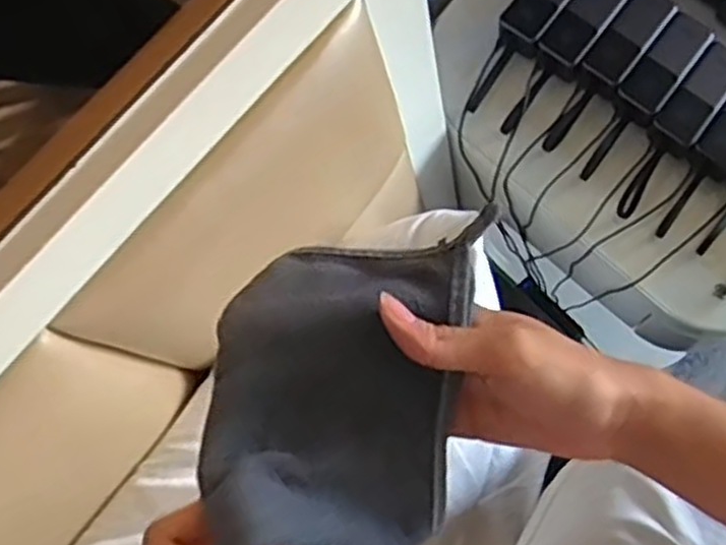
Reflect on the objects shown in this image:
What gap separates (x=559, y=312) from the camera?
1218 millimetres

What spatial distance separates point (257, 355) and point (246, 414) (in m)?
0.03

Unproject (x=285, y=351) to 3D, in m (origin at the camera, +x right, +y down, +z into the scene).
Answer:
(-0.031, 0.033, 0.352)

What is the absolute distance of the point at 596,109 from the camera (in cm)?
90.5

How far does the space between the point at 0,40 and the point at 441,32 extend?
0.56 m

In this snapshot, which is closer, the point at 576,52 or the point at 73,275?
the point at 73,275

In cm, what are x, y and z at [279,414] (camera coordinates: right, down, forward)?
(-3.3, 5.9, 34.9)

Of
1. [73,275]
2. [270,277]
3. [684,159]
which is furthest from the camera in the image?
[684,159]

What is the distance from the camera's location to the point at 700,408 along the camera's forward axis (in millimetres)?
335

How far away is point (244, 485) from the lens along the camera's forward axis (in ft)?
1.09

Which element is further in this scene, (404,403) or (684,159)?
(684,159)

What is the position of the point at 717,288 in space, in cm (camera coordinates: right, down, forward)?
(40.1, 1.9, 86.1)

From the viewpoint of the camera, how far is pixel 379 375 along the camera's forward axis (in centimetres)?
34.1

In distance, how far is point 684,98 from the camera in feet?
2.85

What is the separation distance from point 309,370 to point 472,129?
65.5cm

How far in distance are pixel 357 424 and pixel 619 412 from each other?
111mm

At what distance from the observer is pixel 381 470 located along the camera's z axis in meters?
0.35

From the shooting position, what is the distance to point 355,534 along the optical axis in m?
0.34

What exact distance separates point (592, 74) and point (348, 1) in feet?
1.38

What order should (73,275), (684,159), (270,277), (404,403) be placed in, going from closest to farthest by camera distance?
(404,403) → (270,277) → (73,275) → (684,159)

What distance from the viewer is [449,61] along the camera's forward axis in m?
0.96

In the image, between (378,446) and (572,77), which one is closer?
(378,446)

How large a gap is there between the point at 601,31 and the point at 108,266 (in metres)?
0.61
